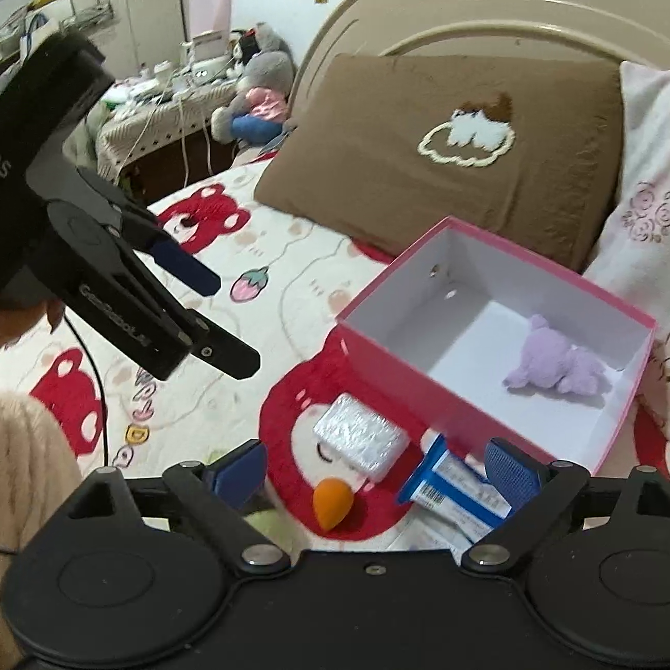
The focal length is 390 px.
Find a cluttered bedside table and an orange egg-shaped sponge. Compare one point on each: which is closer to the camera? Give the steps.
Cluttered bedside table: at (169, 103), depth ~ 92.9 cm
Orange egg-shaped sponge: at (332, 503), depth ~ 33.9 cm
Compare the depths: 33.9 < 92.9
Answer: orange egg-shaped sponge
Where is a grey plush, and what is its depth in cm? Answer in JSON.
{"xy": [262, 81], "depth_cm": 92.8}
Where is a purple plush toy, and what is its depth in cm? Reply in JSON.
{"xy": [555, 366], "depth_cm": 38.5}
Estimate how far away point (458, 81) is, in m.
0.437
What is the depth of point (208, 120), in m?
1.033
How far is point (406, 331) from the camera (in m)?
0.478
